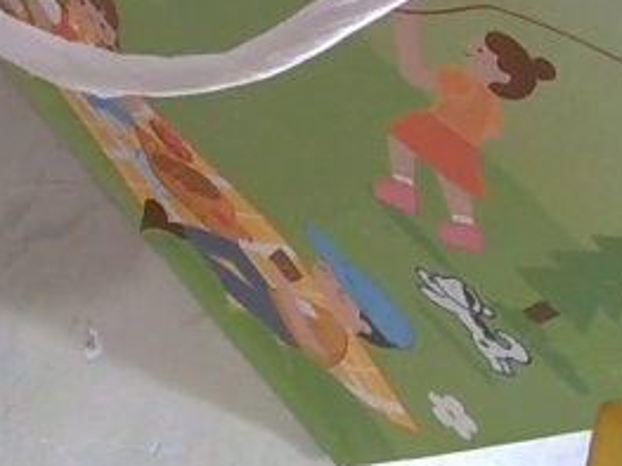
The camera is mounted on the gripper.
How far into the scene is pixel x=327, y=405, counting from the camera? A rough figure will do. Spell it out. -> eleven inches
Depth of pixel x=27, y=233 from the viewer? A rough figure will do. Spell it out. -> eleven inches
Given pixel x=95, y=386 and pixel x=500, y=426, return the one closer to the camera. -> pixel x=500, y=426
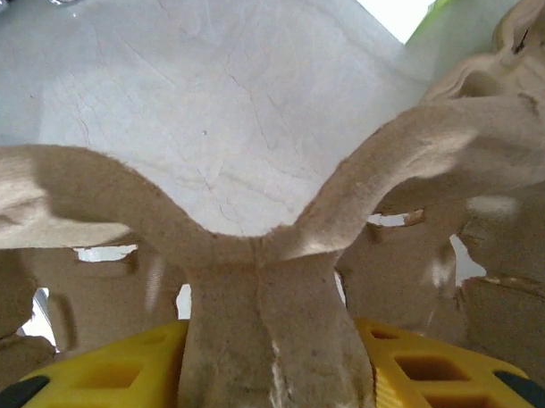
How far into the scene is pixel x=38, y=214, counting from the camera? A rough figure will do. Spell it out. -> three inches
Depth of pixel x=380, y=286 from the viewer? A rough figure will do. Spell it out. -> four inches
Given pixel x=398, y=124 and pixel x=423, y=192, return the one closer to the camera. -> pixel x=398, y=124
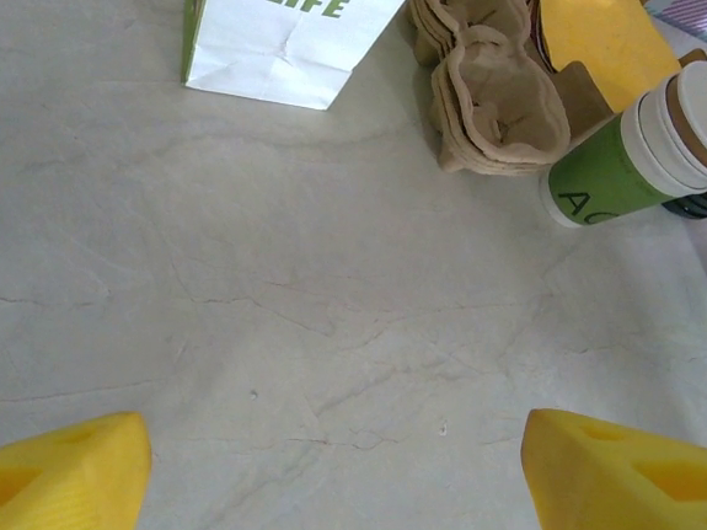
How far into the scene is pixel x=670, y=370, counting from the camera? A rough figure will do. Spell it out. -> eighteen inches
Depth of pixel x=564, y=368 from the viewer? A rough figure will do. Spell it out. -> sixteen inches
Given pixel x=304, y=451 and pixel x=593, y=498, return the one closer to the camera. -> pixel x=593, y=498
